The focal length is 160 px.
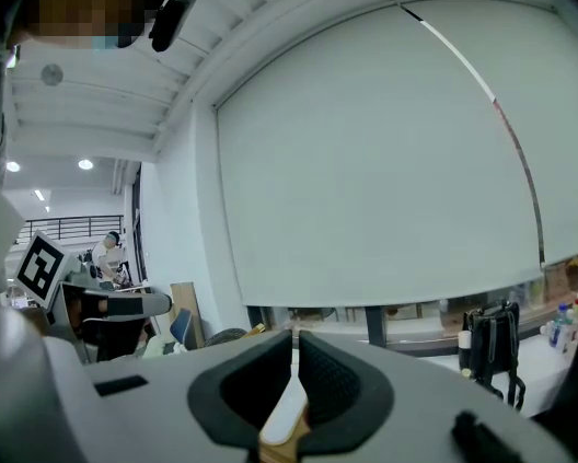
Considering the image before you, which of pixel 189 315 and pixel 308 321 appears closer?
pixel 189 315

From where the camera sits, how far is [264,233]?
103.0 cm

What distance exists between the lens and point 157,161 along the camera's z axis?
6.235ft

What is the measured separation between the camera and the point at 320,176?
32.53 inches

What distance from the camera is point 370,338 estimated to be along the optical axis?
68.9 centimetres

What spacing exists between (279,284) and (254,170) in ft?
2.507

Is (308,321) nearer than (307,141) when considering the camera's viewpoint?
No

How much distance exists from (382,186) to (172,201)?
5.705 feet

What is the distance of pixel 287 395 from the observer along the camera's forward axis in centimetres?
34.3

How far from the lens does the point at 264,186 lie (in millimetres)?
1035

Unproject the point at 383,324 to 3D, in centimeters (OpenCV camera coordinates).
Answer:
(47.4, 45.6, 67.3)

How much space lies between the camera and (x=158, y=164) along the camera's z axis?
184.8 centimetres

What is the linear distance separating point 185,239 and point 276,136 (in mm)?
1055

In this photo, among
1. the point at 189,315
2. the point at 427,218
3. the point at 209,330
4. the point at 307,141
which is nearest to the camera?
the point at 427,218

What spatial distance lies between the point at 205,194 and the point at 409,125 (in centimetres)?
132.6

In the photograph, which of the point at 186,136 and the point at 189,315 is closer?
the point at 189,315

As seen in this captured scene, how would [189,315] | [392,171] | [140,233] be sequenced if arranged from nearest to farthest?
[392,171], [189,315], [140,233]

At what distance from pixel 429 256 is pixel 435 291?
0.151 meters

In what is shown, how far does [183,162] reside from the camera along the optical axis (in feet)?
4.284

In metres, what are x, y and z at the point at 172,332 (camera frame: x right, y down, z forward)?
(-0.978, 0.803, 1.054)

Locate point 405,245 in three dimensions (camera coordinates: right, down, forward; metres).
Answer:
(0.485, 0.050, 0.599)

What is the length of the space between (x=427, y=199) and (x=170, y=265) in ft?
7.041

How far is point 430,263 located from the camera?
1.760ft
